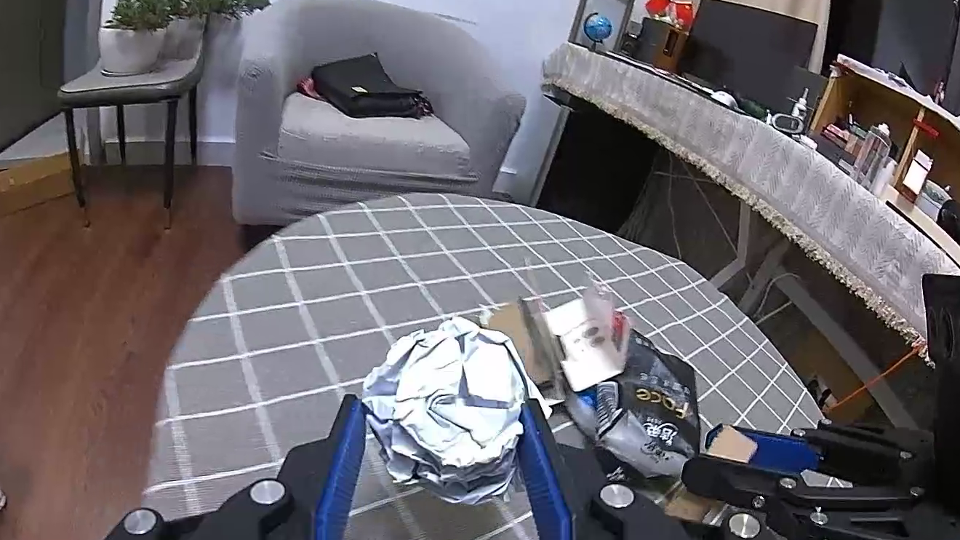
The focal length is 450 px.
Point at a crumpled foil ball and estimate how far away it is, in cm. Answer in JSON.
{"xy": [452, 407], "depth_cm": 11.0}
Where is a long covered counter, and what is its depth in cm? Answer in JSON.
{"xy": [772, 170], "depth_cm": 74.8}
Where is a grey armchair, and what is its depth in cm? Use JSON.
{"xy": [364, 119], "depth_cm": 109.9}
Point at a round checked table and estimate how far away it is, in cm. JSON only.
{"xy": [372, 279], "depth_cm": 29.1}
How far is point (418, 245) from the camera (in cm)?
33.9
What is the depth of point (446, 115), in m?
1.23
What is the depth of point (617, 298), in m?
0.35
